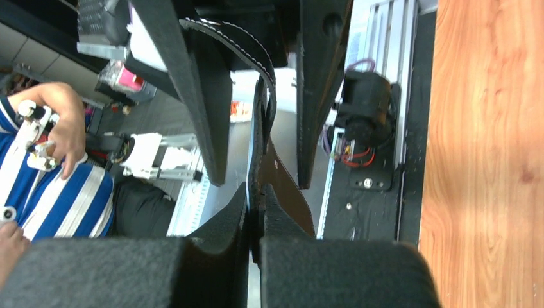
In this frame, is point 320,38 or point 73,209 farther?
point 73,209

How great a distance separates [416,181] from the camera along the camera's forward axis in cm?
42.7

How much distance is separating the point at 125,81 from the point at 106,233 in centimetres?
263.4

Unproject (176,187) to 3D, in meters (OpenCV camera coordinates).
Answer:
(-0.293, 0.109, 0.870)

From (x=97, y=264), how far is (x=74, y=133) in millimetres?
1085

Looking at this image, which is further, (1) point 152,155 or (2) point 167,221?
(1) point 152,155

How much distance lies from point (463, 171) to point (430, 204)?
0.210ft

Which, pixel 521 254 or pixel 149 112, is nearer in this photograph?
pixel 521 254

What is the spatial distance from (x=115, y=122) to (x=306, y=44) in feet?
14.086

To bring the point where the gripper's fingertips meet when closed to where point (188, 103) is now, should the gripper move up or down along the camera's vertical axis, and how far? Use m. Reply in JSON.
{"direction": "up", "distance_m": 0.043}

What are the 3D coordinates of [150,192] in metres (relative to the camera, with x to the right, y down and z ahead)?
(-0.401, 0.134, 0.926)

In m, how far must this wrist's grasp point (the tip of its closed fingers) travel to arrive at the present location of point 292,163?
0.421

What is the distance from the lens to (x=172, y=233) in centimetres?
74.4

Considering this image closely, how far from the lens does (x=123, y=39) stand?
444 mm

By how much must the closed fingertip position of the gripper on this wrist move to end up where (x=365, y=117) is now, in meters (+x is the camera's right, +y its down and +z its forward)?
(0.133, -0.066, 0.215)

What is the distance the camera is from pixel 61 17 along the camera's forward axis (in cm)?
346.4

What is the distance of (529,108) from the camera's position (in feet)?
1.198

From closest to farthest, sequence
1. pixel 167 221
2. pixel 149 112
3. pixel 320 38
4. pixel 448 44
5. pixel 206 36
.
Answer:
pixel 320 38, pixel 206 36, pixel 448 44, pixel 167 221, pixel 149 112

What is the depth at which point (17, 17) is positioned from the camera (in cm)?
307.5

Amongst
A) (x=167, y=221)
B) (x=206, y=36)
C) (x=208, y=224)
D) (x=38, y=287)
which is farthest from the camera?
(x=167, y=221)

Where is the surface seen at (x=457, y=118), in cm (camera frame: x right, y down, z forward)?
(28.5, -5.2, 41.4)

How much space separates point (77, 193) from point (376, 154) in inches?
37.02

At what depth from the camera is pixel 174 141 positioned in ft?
2.878

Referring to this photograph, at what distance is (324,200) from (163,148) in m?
0.634

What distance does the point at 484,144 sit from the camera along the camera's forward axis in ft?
1.251

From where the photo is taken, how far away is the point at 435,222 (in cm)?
38.4

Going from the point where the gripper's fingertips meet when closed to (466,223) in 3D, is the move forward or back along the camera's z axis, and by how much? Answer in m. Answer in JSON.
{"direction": "forward", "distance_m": 0.212}
